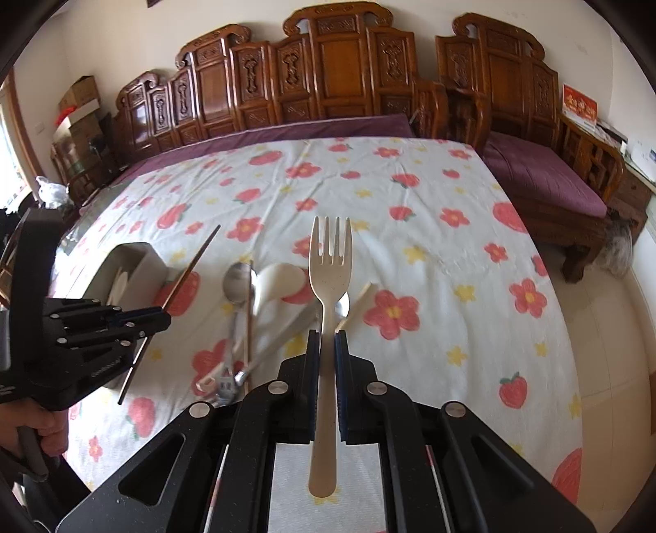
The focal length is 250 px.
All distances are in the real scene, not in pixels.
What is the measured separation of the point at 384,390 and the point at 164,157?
1659mm

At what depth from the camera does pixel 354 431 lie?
63 millimetres

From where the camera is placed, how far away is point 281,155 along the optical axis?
1.718 ft

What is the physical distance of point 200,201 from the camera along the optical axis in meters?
0.443

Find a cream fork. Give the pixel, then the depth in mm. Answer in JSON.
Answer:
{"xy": [330, 263], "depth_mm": 149}

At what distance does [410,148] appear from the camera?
48.2 cm

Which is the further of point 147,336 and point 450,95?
point 450,95

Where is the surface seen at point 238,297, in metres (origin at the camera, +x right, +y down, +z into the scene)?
(-0.098, 0.023, 0.269)

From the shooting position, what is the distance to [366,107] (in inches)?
38.29

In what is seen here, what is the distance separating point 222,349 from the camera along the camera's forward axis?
23.5cm

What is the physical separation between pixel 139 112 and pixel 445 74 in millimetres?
1879

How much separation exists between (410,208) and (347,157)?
0.680ft

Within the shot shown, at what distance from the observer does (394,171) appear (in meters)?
0.416

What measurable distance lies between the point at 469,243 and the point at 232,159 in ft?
1.850

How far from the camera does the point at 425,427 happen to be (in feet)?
0.206

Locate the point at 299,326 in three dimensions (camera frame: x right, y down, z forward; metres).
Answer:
(-0.027, 0.049, 0.244)

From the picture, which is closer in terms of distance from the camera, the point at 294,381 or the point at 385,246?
the point at 294,381
